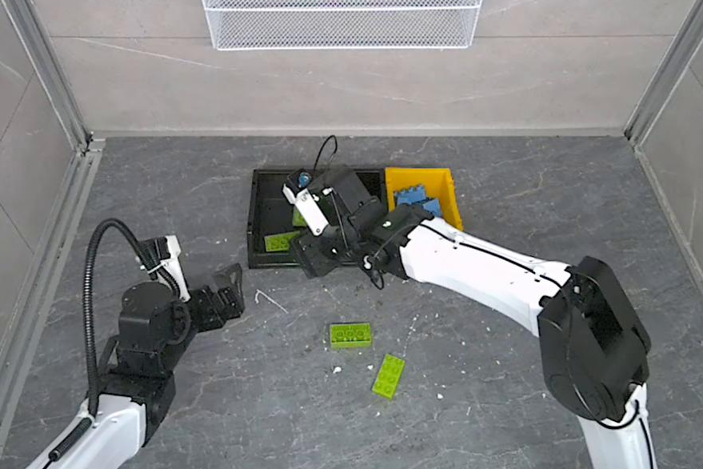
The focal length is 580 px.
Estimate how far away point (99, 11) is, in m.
1.049
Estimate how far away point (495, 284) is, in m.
0.576
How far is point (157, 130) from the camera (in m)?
1.261
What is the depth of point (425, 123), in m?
1.258
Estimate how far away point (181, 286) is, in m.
0.764
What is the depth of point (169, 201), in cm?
112.2
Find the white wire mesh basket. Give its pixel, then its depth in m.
(265, 9), 1.013 m
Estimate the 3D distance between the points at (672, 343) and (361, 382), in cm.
50.9
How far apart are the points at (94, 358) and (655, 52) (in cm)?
109.5
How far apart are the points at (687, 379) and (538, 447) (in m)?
0.274
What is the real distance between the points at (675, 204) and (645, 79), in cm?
25.7
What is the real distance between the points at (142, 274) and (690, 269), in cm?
99.7
